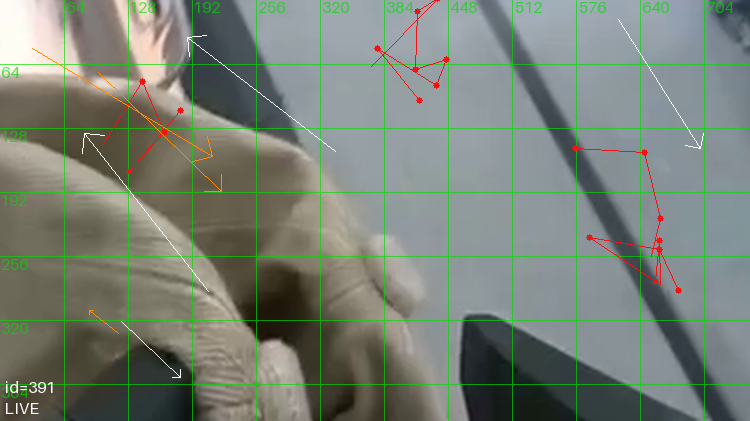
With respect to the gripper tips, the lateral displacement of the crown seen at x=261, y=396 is 0.011m to the left.
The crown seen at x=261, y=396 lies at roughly 0.089m from the camera.
